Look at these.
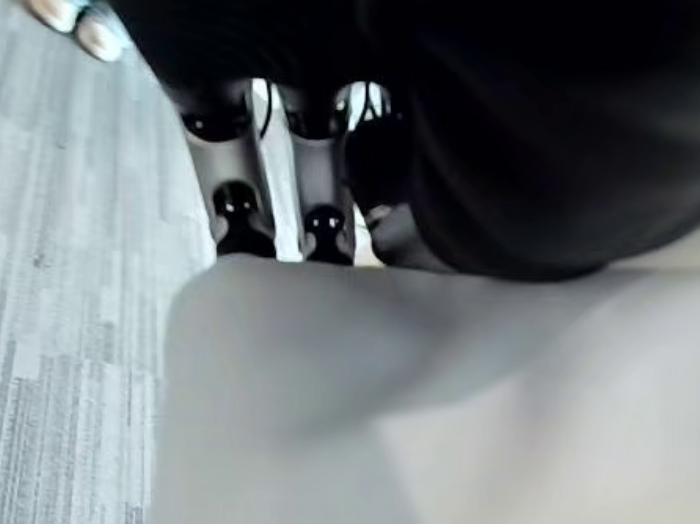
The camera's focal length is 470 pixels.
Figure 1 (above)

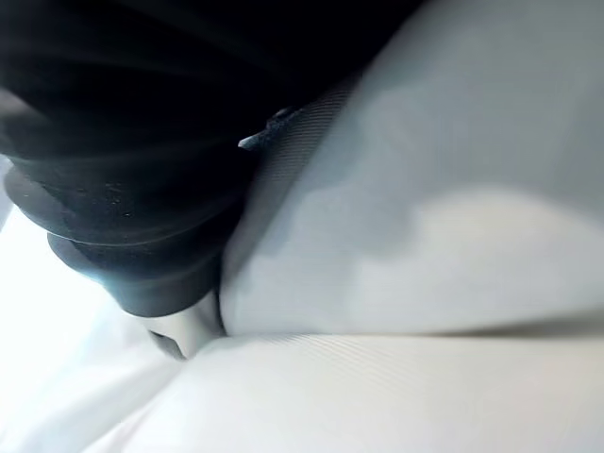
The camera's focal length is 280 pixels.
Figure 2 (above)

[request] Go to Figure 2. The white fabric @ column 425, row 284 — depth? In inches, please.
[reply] 2 inches
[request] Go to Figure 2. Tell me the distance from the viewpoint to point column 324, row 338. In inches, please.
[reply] 3 inches
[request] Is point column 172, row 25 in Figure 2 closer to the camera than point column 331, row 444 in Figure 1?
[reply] Yep
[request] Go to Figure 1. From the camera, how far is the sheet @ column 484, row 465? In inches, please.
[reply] 3 inches
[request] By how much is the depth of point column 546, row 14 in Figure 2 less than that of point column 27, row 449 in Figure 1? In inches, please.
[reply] 23 inches
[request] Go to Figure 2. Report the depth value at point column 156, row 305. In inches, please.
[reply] 3 inches
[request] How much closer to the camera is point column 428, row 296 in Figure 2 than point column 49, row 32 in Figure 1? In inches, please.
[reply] 42 inches
